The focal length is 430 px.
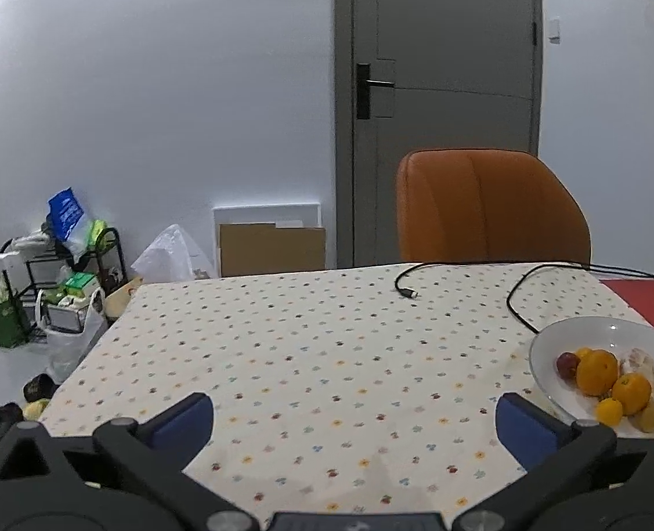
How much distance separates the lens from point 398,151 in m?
1.72

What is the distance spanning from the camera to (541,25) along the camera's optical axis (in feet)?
4.86

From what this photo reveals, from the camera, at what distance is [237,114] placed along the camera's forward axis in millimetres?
1660

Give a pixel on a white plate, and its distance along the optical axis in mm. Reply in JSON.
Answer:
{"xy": [548, 365], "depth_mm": 358}

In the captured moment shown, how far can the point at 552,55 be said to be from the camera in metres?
1.46

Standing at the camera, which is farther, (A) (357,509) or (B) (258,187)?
(B) (258,187)

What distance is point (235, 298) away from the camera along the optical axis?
56.6 centimetres

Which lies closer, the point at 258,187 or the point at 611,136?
the point at 611,136

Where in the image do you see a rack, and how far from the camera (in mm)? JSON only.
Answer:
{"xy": [60, 278], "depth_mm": 1676}

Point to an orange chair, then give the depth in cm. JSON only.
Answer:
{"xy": [490, 209], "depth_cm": 80.6}

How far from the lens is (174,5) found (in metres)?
1.48

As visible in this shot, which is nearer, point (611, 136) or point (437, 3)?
point (611, 136)

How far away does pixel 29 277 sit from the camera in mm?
1844

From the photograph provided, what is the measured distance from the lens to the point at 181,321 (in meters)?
0.51

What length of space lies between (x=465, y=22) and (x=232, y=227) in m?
1.29

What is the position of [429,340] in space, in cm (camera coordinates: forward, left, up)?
(44.6, -10.9, -8.0)

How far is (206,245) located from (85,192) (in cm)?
64.6

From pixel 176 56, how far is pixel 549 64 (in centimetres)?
154.1

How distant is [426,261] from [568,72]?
1.28 metres

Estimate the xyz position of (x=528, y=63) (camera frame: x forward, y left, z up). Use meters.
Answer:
(1.565, -0.844, 0.885)
